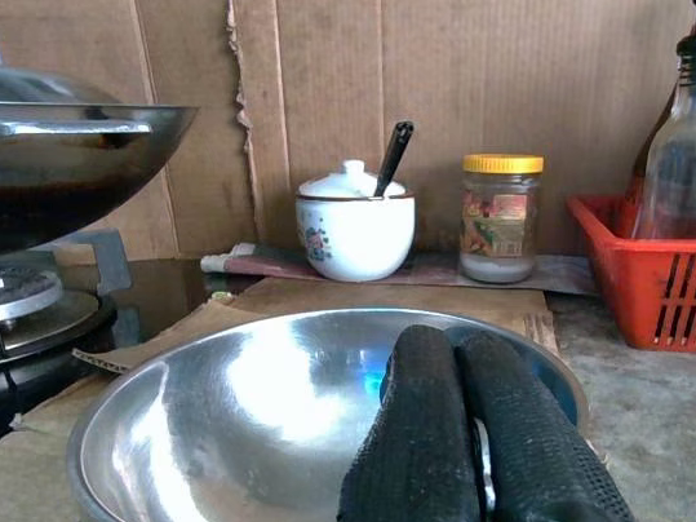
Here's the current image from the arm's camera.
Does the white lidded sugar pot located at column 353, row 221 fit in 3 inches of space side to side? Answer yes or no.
No.

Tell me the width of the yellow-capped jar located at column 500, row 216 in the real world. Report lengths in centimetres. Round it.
7 centimetres.

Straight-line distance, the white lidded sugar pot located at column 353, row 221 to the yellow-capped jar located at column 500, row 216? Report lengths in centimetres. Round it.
13 centimetres.

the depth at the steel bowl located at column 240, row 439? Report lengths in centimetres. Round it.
20 centimetres.

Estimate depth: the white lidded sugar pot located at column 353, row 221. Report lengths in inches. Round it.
19 inches.

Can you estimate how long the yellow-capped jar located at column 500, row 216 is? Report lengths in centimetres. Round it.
12 centimetres.

